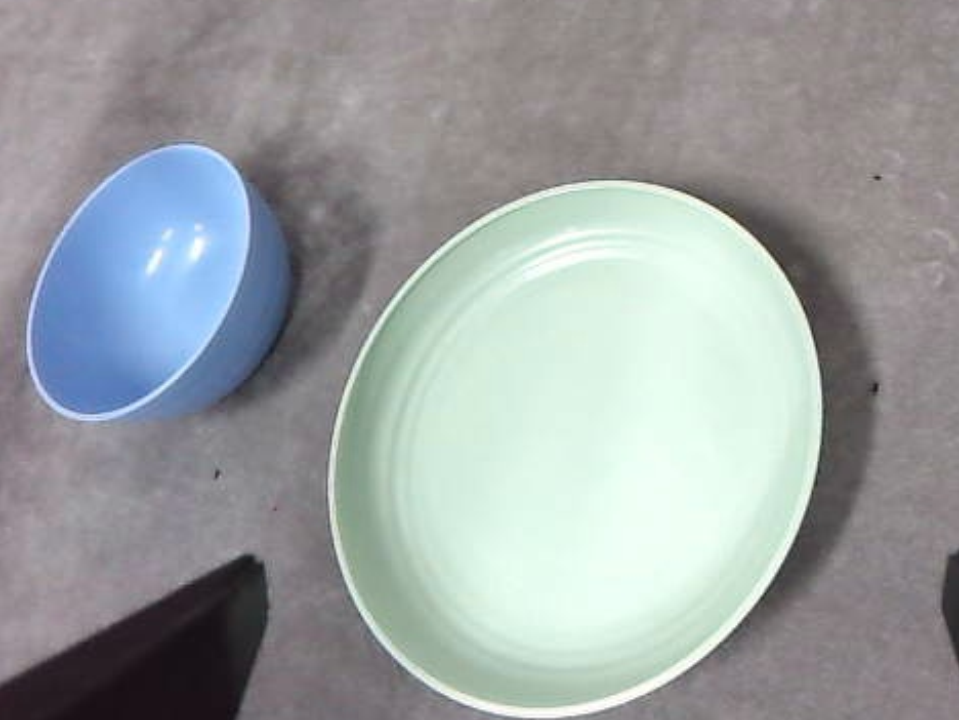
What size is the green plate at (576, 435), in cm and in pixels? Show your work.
Physical span ≈ 19.6 cm
Edge pixels: (575, 185), (575, 712)
Span in pixels = 712 - 185 = 527 px
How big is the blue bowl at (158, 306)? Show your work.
Physical span ≈ 13.0 cm
Edge pixels: (50, 405), (258, 196)
Span in pixels = sqrt((258 - 50)^2 + (405 - 196)^2) = 295 px
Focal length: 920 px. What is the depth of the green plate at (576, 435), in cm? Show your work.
Distance = focal length * physical span / span in pixels = 920 * 19.6 / 527 = 34.2 cm
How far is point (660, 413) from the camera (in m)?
0.349
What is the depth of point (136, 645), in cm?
9.6
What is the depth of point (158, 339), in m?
0.464
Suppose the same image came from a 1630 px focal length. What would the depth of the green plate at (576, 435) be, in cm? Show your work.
Distance = focal length * physical span / span in pixels = 1630 * 19.6 / 527 = 60.6 cm
